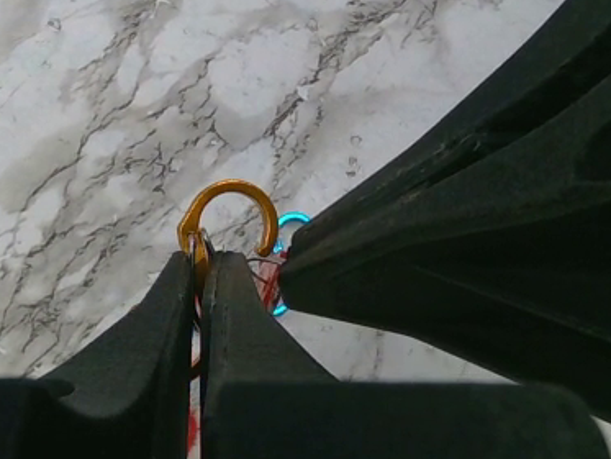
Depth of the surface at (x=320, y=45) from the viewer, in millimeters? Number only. 345
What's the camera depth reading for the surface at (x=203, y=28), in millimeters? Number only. 332
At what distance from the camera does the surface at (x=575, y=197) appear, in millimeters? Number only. 83
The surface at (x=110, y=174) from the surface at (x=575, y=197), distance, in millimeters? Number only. 247
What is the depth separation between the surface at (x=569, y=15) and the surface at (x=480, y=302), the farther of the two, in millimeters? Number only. 27
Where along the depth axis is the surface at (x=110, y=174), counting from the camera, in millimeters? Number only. 295
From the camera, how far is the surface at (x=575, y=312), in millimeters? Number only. 108
